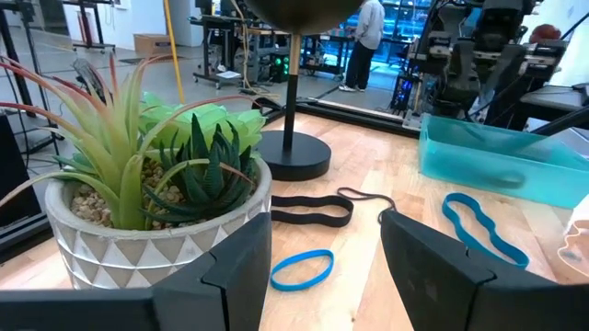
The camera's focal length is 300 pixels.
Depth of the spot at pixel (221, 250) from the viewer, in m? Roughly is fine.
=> 0.07 meters
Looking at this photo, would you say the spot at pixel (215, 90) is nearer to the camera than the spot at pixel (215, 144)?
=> no
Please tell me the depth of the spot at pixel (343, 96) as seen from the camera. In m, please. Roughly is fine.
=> 3.76 meters
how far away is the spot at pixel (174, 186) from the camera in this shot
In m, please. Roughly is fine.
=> 0.18 meters
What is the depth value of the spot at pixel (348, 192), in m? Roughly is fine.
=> 0.44 meters
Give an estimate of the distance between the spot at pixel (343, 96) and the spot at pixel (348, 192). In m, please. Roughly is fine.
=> 3.49 meters
